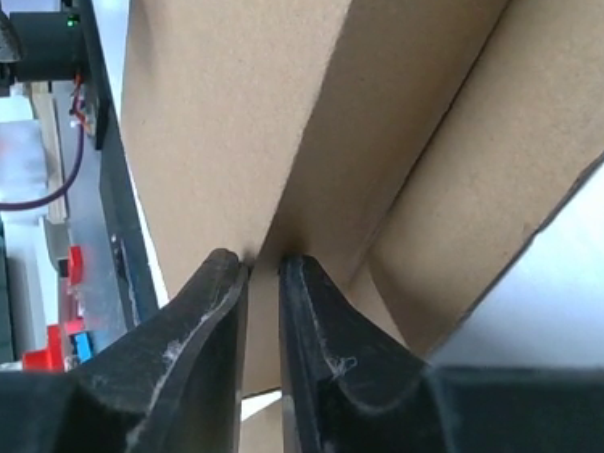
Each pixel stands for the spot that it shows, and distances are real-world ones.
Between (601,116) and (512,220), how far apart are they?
2.5 cm

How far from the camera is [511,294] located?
117 millimetres

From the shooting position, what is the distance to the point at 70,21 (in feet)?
1.785

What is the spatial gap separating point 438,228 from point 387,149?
0.020 metres

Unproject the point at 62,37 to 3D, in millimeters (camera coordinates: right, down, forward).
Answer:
(-212, -166, 538)

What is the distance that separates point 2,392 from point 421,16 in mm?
87

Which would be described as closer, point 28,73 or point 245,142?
point 245,142

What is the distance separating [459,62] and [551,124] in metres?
0.020

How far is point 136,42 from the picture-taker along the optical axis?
8.78 inches

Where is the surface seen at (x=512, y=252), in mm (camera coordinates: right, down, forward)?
(37, 4, 113)

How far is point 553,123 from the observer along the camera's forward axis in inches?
3.90

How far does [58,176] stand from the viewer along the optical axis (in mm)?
955

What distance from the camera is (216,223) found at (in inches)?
6.47

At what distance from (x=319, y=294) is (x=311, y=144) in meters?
0.028

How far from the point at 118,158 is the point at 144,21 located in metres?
0.290

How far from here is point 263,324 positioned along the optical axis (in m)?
0.157

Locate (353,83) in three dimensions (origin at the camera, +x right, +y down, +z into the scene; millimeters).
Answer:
(9, -25, 108)

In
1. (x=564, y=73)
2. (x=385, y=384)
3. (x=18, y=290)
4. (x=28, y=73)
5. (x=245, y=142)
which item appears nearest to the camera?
(x=385, y=384)

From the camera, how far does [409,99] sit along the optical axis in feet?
0.376

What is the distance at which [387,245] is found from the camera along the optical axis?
0.478ft

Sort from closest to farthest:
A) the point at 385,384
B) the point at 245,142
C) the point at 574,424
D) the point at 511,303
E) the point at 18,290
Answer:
the point at 574,424
the point at 385,384
the point at 511,303
the point at 245,142
the point at 18,290

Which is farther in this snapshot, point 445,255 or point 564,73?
point 445,255
